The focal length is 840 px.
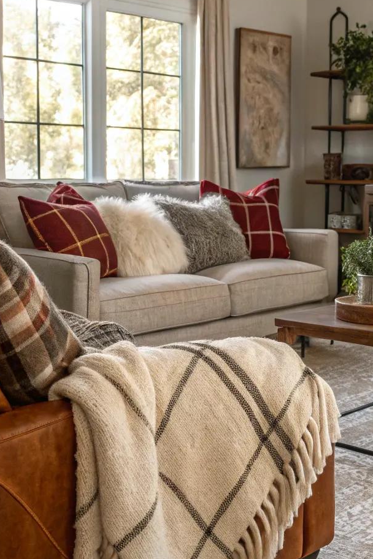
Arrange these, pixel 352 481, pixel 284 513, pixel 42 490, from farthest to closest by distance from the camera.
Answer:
1. pixel 352 481
2. pixel 284 513
3. pixel 42 490

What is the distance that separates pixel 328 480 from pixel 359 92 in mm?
4422

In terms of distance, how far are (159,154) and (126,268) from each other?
1.85 metres

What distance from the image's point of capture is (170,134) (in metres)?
5.54

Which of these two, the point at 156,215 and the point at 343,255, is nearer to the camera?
the point at 343,255

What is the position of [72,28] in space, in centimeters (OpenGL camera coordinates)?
(-68, 149, -498)

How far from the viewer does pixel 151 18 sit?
17.5 feet

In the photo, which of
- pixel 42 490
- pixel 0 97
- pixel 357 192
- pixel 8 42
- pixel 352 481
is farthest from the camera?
pixel 357 192

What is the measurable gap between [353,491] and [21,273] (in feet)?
4.62

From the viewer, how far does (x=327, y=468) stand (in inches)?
71.2

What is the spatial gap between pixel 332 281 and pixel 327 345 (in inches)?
13.8

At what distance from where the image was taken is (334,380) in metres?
3.64

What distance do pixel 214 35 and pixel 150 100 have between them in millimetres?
624

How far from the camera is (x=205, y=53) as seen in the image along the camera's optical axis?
546cm

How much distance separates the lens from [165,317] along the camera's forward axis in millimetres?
3637

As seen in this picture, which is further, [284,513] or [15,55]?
[15,55]

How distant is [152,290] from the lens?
11.9 ft

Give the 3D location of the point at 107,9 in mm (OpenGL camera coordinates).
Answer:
(-483, 1644, -5080)

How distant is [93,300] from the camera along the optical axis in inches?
131

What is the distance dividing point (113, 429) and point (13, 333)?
23 cm

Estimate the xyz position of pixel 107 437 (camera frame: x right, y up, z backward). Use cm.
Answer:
(-13, -26, -139)

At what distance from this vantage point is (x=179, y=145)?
18.4 ft
